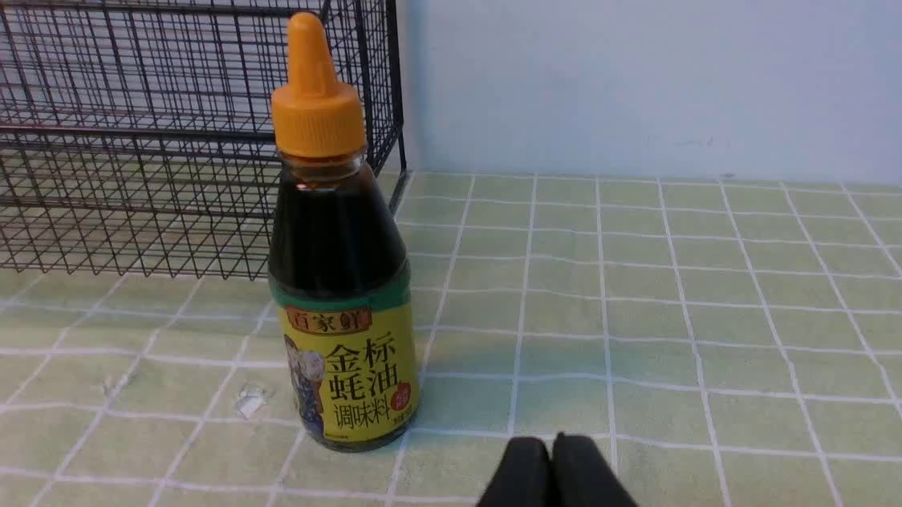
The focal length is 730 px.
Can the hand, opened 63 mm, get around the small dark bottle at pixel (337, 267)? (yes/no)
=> yes
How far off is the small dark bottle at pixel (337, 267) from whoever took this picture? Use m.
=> The small dark bottle at pixel (337, 267) sits about 0.269 m away.
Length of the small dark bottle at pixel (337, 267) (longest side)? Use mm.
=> About 166 mm, I think.
